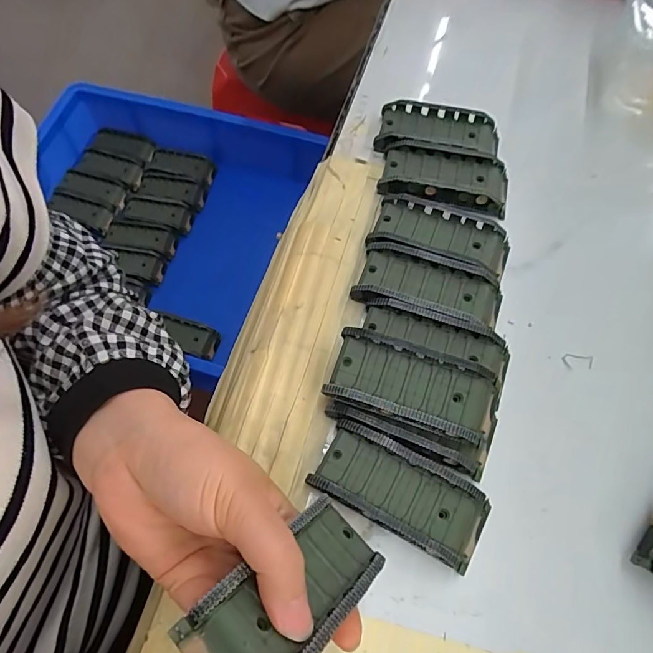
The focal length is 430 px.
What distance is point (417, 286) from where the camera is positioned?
1.030ft

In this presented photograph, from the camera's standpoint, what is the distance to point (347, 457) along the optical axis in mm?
245

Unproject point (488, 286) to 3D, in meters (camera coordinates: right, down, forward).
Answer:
(0.107, -0.023, 0.312)

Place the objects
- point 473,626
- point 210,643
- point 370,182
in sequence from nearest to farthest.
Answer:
point 210,643
point 473,626
point 370,182

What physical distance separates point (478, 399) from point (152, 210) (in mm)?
542

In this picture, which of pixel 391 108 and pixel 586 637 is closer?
pixel 586 637

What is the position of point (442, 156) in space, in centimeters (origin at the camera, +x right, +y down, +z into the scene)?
(8.7, -12.6, 37.3)

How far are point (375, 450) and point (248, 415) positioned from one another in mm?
79

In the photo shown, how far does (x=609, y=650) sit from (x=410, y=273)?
9.58 inches

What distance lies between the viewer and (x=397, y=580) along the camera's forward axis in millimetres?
224

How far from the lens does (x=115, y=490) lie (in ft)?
0.559

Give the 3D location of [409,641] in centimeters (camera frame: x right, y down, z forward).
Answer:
(4.3, 16.6, 21.0)

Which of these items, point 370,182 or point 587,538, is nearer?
point 587,538

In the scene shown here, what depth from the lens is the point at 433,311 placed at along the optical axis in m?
0.292

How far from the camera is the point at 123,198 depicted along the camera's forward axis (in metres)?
0.642

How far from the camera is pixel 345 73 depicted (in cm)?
78.8

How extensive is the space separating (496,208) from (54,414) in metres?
0.328

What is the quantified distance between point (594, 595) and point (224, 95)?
100.7 cm

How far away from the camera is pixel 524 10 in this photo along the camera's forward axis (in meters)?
0.526

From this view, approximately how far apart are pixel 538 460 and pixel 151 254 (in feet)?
1.692

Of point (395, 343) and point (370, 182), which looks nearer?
point (395, 343)

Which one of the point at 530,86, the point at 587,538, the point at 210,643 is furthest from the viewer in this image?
the point at 530,86

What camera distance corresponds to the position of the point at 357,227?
1.121ft
